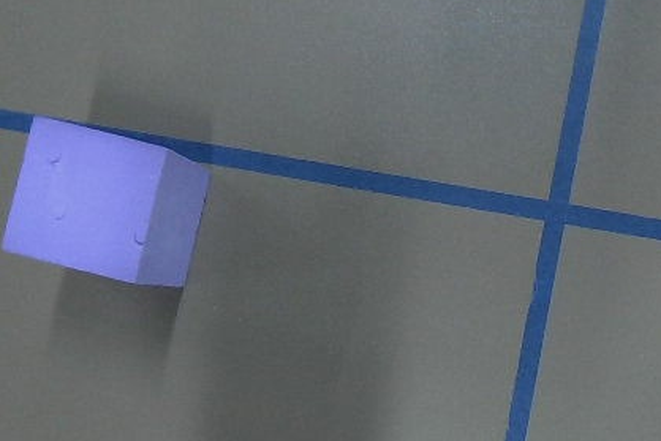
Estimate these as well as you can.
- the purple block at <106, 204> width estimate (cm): 8.0
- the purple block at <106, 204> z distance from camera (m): 0.310
